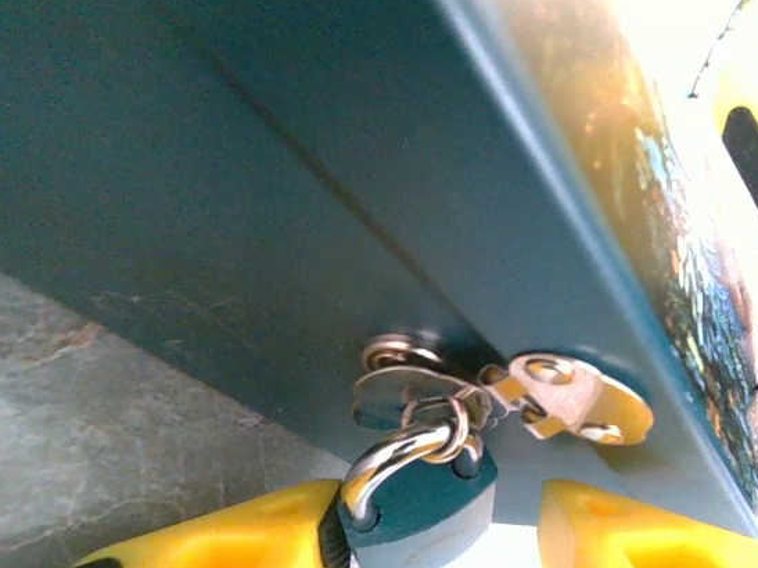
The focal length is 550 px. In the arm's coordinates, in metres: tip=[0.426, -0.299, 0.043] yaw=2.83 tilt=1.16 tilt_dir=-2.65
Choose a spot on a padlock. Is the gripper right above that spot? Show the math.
Padlock: at (412, 514)
Where the gripper would land: (442, 506)
Error right in the picture ≈ -0.015 m
Error up in the picture ≈ 0.000 m
Picture right, in the arm's axes = (cos(yaw), sin(yaw)) = (cos(2.83), sin(2.83)) = (-0.952, 0.307)
Picture up, in the arm's axes = (-sin(yaw), cos(yaw)) = (-0.307, -0.952)
Move = error right · picture right + error up · picture up = -0.015 · (-0.952, 0.307) + 0.000 · (-0.307, -0.952) = (0.014, -0.005) m
Target = tip + move = (0.426, -0.299) + (0.014, -0.005) = (0.440, -0.304) m
Distance to move = √(0.014² + (-0.005)²) = 0.015 m
Lined up (within 0.02 m)? 0.015 < 0.02, so yes
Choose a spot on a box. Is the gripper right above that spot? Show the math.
Box: at (207, 165)
Where the gripper would land: (442, 506)
Error right in the picture ≈ -0.058 m
Error up in the picture ≈ 0.034 m
Picture right, in the arm's axes = (cos(yaw), sin(yaw)) = (cos(2.83), sin(2.83)) = (-0.952, 0.307)
Picture up, in the arm's axes = (-sin(yaw), cos(yaw)) = (-0.307, -0.952)
Move = error right · picture right + error up · picture up = -0.058 · (-0.952, 0.307) + 0.034 · (-0.307, -0.952) = (0.045, -0.050) m
Target = tip + move = (0.426, -0.299) + (0.045, -0.050) = (0.471, -0.349) m
Distance to move = √(0.045² + (-0.050)²) = 0.067 m
Lined up (within 0.02 m)? 0.067 ≥ 0.02, so no
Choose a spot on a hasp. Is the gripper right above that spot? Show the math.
Hasp: at (567, 394)
Where the gripper would land: (442, 506)
Error right in the picture ≈ -0.014 m (measured parallel to the ground, though from here the point appears right of the landing spot)
Error up in the picture ≈ 0.017 m
Picture right, in the arm's axes = (cos(yaw), sin(yaw)) = (cos(2.83), sin(2.83)) = (-0.952, 0.307)
Picture up, in the arm's axes = (-sin(yaw), cos(yaw)) = (-0.307, -0.952)
Move = error right · picture right + error up · picture up = -0.014 · (-0.952, 0.307) + 0.017 · (-0.307, -0.952) = (0.008, -0.020) m
Target = tip + move = (0.426, -0.299) + (0.008, -0.020) = (0.434, -0.319) m
Distance to move = √(0.008² + (-0.020)²) = 0.022 m
Lined up (within 0.02 m)? 0.022 ≥ 0.02, so no
